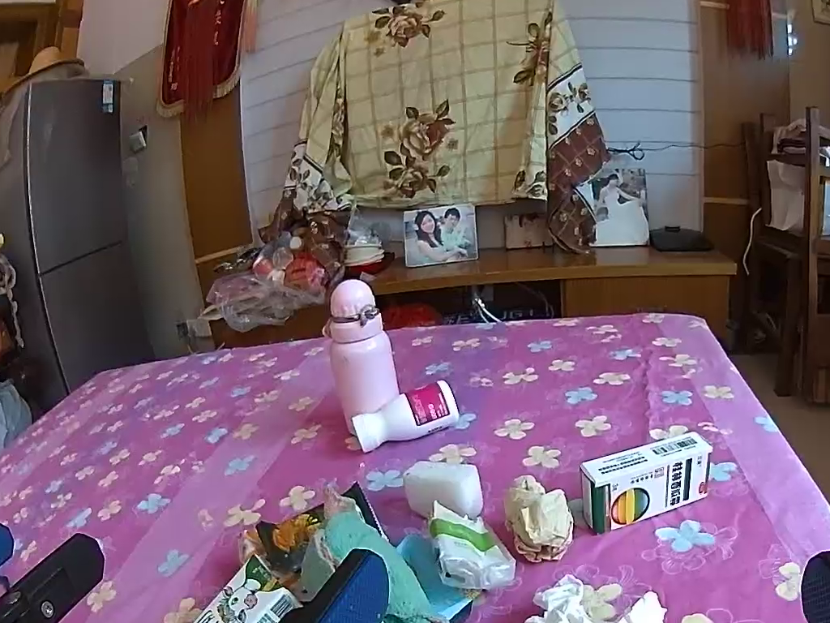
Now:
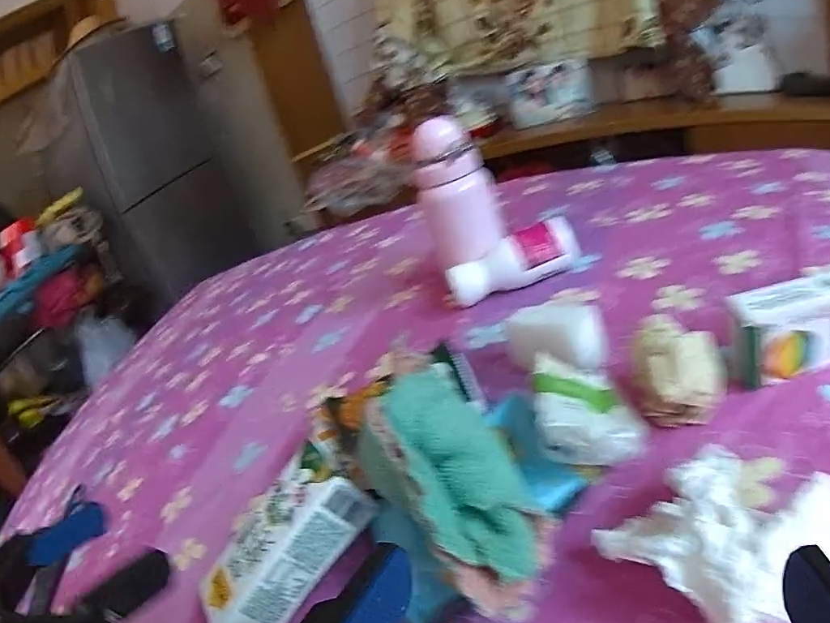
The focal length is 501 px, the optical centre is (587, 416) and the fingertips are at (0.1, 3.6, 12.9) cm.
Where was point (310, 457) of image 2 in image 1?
[255, 570]
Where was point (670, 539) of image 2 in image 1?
out of view
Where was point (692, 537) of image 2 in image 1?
out of view
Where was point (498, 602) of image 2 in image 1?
out of view
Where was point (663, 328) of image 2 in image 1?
[531, 486]
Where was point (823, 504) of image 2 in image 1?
[654, 615]
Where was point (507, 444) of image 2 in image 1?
[412, 571]
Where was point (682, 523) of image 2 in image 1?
out of view
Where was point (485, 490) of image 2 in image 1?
[402, 604]
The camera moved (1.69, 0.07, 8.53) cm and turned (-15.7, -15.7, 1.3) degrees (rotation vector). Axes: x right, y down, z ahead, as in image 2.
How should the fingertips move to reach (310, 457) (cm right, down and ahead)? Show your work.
Same point in image 1: (255, 570)
Lens distortion: too large to triangulate
Depth ≈ 23.3 cm
Right of the camera ≈ -14.5 cm
Down from the camera ≈ 2.1 cm
From the fingertips = (right, down, depth) - fingertips = (-14.5, 2.1, 23.3) - (0.1, 3.6, 12.9) = (-14.6, -1.5, 10.4) cm
Between the fingers? no
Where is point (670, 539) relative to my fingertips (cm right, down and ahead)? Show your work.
Same point in image 1: out of view, so can't triangulate
Depth ≈ 18.5 cm
Right of the camera ≈ 3.2 cm
Down from the camera ≈ 4.7 cm
From the fingertips = (right, down, depth) - fingertips = (3.2, 4.7, 18.5) - (0.1, 3.6, 12.9) = (3.1, 1.1, 5.6) cm
Between the fingers? no
